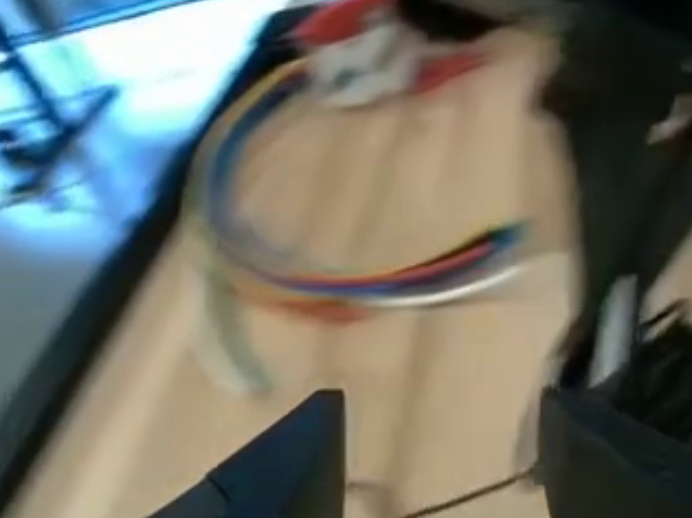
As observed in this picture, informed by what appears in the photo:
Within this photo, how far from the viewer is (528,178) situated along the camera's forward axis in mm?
417

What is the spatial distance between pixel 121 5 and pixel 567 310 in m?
3.738

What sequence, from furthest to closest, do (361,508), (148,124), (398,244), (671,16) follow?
(148,124) > (398,244) > (361,508) > (671,16)

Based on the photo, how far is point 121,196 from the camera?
248.0 centimetres

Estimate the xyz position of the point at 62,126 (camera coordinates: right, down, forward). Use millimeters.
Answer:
(-1171, -546, 3007)

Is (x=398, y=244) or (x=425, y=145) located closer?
(x=398, y=244)

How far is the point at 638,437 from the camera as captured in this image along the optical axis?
0.267 ft

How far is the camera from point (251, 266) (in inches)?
16.66

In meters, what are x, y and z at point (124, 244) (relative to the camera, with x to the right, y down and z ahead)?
(-0.145, -0.009, 0.470)

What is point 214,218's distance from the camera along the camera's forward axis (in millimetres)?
470

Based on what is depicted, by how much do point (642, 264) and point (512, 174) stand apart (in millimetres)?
246

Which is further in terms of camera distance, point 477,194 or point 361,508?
point 477,194

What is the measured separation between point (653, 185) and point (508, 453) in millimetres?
137

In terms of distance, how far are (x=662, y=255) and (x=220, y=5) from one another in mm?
3667

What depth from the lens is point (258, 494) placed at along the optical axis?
69 millimetres

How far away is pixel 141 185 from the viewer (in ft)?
8.227

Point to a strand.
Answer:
(429, 510)

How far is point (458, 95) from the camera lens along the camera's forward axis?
0.518 meters
